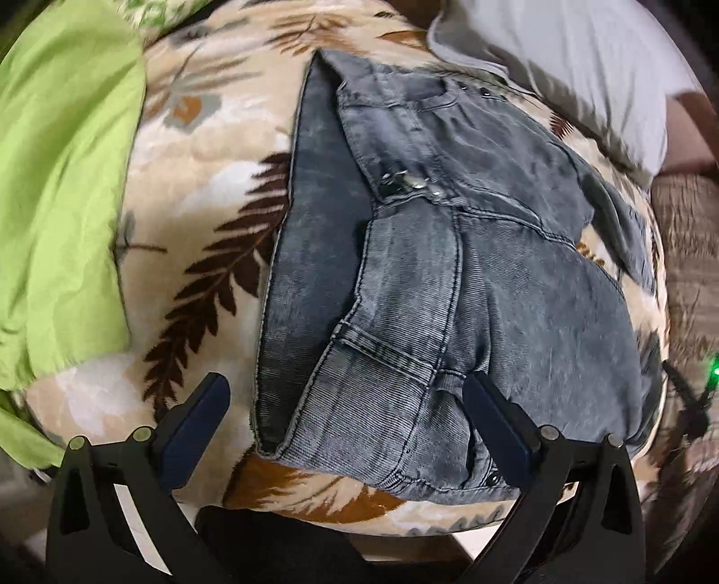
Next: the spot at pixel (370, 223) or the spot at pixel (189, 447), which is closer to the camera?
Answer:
It looks like the spot at pixel (189, 447) is nearer.
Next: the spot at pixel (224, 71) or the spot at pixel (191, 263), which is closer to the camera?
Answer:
It looks like the spot at pixel (191, 263) is nearer.
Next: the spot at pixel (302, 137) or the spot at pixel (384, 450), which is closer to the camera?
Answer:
It looks like the spot at pixel (384, 450) is nearer.
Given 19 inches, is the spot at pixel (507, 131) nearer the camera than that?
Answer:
Yes
